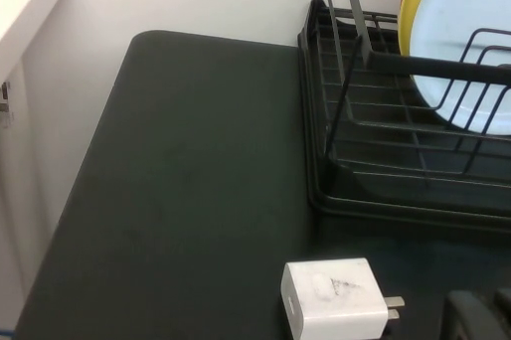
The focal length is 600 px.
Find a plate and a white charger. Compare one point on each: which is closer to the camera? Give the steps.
Plate: pixel (496, 35), depth ≈ 50.5 cm
White charger: pixel (334, 301), depth ≈ 35.8 cm
Depths: 35.8 < 50.5
Closer: white charger
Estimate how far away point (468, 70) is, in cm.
38.1
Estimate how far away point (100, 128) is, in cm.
52.1
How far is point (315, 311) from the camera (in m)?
0.35
